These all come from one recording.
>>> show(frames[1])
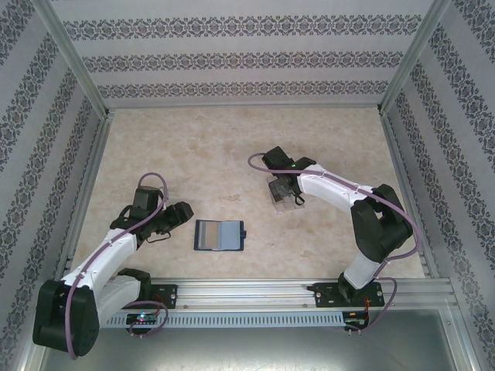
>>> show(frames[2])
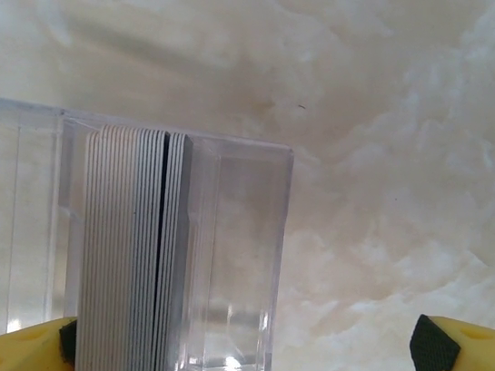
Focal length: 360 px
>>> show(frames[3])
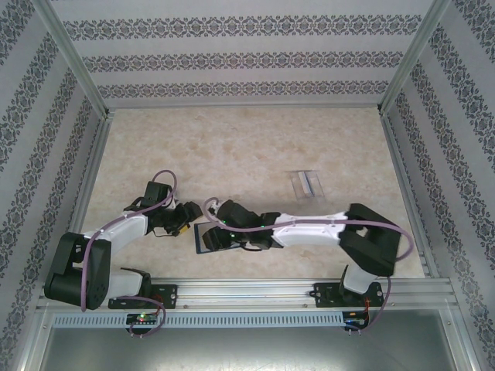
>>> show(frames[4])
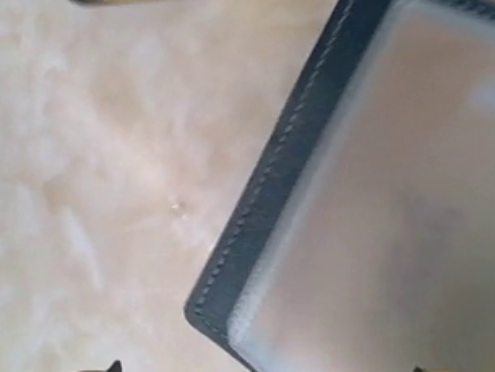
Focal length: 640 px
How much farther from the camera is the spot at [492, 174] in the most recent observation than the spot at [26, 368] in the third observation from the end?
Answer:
69 millimetres
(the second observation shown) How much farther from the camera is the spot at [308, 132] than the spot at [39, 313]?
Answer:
approximately 34 millimetres
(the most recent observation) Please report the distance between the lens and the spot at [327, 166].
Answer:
approximately 155 millimetres
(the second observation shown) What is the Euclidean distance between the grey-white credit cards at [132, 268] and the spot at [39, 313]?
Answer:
approximately 81 millimetres
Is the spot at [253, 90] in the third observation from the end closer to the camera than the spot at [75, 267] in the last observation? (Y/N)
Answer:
Y
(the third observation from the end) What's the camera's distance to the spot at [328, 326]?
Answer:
approximately 180 millimetres
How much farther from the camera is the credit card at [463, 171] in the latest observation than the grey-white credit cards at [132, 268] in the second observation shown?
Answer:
54 millimetres
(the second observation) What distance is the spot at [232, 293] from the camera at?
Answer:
approximately 163 millimetres
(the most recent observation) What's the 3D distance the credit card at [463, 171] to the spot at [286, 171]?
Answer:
approximately 43 millimetres
